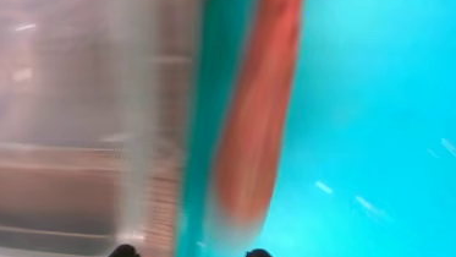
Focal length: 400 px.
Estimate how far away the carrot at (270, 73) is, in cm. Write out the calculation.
Physical span ~ 3.1 cm
Opposite edges: (241, 68), (293, 78)
Span in the image = sqrt((293 - 241)**2 + (78 - 68)**2) = 53 px
Depth = focal length * physical span / span in the image = 400 * 3.1 / 53 = 23.4 cm
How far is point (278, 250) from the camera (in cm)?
27.5
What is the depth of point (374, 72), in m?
0.226
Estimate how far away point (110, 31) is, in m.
0.240
